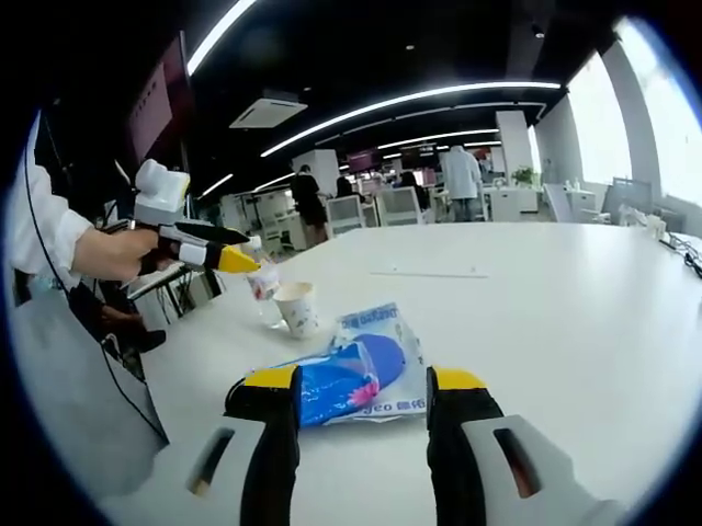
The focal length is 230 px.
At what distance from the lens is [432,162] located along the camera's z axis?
3.068 meters

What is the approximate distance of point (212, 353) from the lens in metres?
0.360

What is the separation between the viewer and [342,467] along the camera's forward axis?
0.501 ft

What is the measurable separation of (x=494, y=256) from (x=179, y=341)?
32.43 inches

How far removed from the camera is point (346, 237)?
3.777ft

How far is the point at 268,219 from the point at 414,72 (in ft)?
13.685

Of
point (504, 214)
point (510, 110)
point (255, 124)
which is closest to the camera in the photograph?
point (504, 214)

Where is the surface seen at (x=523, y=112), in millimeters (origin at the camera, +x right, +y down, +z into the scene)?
(3797, -3641, 3431)

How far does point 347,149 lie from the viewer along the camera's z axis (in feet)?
17.667

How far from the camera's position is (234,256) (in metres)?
0.235

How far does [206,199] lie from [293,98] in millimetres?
3298

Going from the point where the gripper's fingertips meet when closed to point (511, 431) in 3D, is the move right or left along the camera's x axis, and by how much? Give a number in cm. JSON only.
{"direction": "right", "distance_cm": 3.5}

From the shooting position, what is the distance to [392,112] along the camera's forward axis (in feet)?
13.859

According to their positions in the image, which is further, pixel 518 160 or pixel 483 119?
pixel 483 119

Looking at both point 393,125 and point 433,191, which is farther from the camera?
point 393,125

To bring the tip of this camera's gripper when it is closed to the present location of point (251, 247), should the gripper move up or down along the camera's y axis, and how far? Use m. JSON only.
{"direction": "up", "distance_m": 0.094}

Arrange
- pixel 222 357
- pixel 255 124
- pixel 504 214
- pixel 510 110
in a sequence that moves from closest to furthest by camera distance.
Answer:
pixel 222 357 → pixel 504 214 → pixel 255 124 → pixel 510 110

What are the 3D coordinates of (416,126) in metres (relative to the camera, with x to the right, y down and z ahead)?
(1.373, -3.481, 4.794)

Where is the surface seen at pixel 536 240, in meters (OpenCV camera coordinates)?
(0.573, -0.092, 0.591)

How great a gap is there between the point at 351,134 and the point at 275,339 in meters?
5.970

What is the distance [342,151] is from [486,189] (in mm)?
4050

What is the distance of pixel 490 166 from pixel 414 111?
7.224 ft

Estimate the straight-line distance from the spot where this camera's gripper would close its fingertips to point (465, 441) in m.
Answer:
0.080

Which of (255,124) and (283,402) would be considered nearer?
(283,402)

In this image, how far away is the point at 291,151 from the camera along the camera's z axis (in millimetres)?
5044

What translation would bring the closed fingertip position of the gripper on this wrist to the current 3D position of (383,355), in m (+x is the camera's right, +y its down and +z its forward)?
(0.019, 0.057, 0.158)

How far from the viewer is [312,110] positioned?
353.8 centimetres
